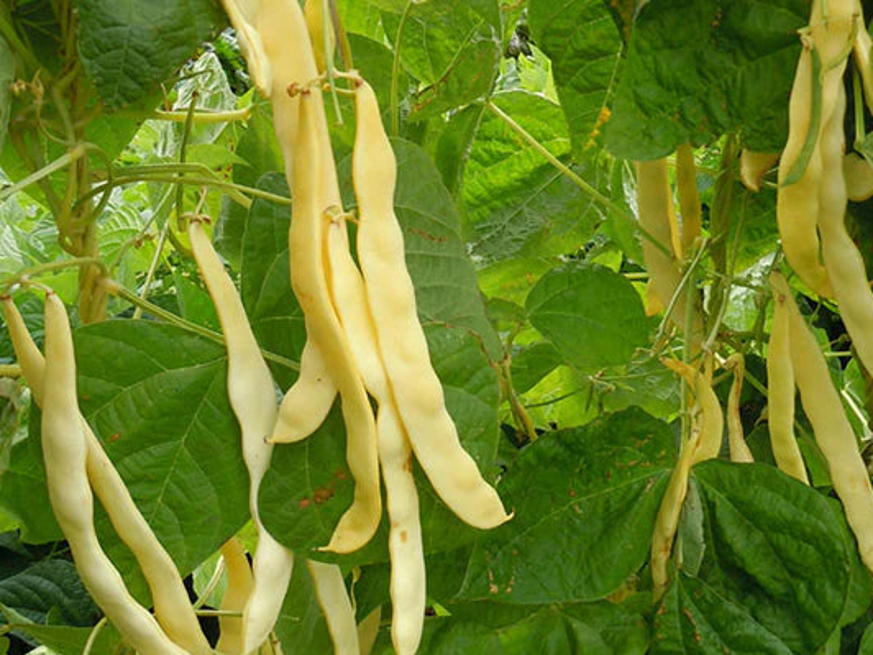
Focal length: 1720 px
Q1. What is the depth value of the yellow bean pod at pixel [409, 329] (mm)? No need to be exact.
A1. 595

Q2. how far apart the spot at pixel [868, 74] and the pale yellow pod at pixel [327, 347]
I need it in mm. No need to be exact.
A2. 244

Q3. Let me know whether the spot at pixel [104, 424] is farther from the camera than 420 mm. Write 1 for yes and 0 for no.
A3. 1

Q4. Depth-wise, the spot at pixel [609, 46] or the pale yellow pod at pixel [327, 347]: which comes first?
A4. pale yellow pod at pixel [327, 347]

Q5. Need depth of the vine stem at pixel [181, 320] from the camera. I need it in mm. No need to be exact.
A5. 640

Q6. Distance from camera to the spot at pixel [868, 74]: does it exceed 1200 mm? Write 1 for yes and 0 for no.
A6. 0

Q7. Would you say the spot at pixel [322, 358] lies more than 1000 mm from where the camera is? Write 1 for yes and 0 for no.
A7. 0

